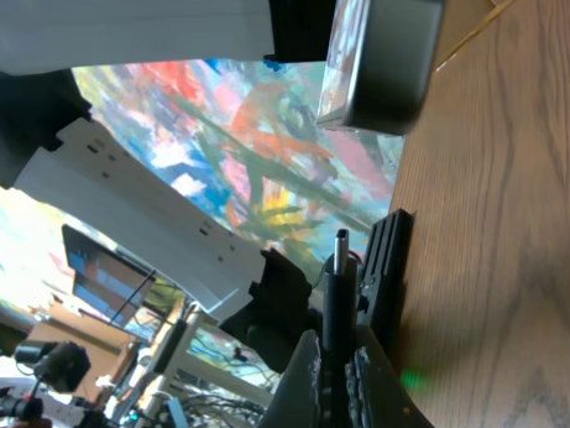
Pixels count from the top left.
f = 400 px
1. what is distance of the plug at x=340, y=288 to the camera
89 mm
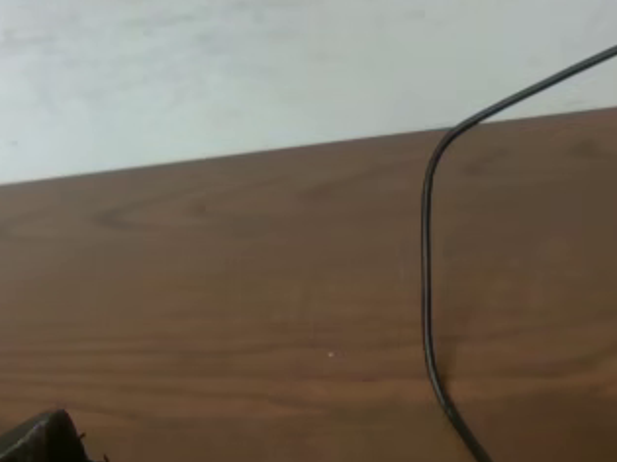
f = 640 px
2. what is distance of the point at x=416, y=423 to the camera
315 mm
